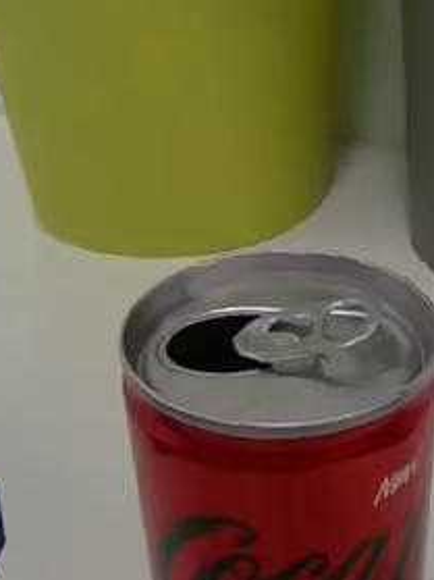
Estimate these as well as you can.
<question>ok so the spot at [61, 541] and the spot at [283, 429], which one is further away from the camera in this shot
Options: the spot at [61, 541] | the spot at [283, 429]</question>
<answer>the spot at [61, 541]</answer>
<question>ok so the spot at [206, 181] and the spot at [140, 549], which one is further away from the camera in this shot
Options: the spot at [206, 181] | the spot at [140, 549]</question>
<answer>the spot at [206, 181]</answer>
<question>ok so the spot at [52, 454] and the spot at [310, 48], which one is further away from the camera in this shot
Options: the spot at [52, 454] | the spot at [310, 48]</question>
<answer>the spot at [310, 48]</answer>
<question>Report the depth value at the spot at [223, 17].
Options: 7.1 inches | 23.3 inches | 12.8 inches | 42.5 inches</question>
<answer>12.8 inches</answer>
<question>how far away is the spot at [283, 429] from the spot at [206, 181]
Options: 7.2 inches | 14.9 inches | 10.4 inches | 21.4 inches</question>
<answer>10.4 inches</answer>
